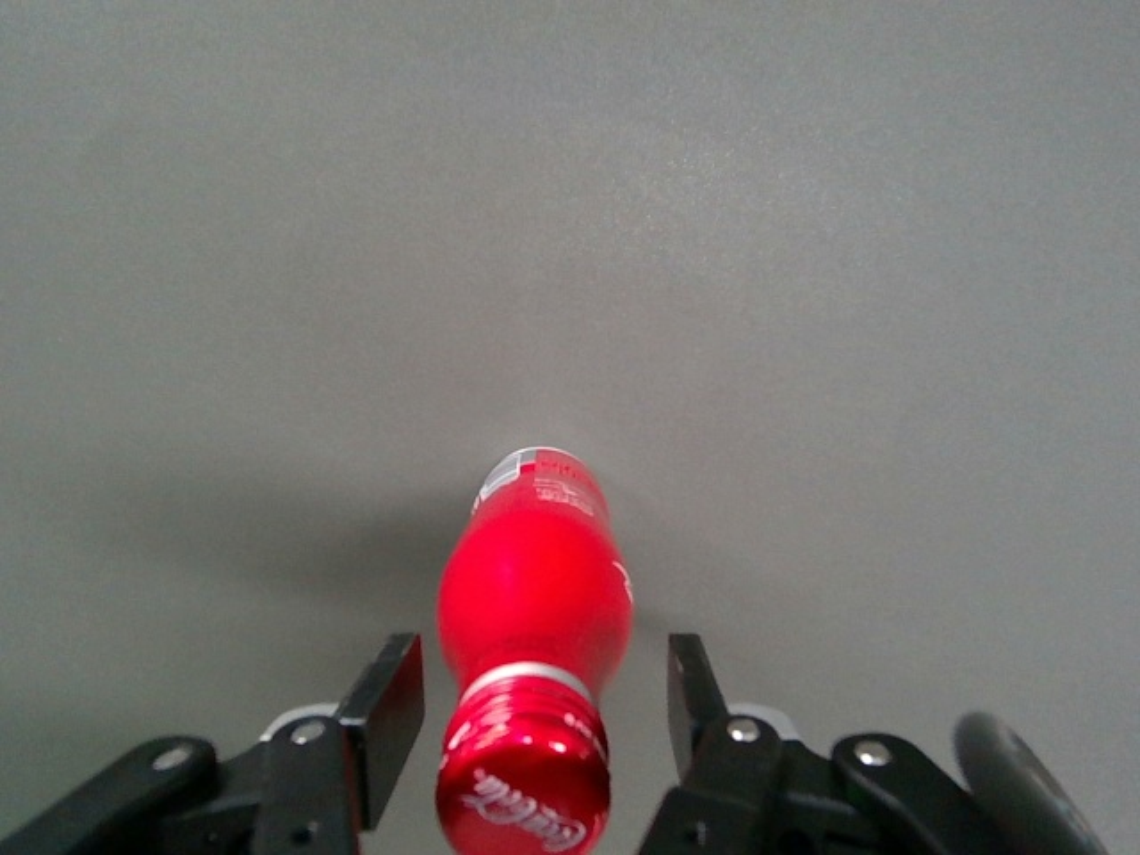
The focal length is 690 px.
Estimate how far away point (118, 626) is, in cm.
28.5
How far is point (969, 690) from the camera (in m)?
0.303
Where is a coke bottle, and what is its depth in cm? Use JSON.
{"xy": [535, 588], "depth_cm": 14.4}
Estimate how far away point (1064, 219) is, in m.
0.280
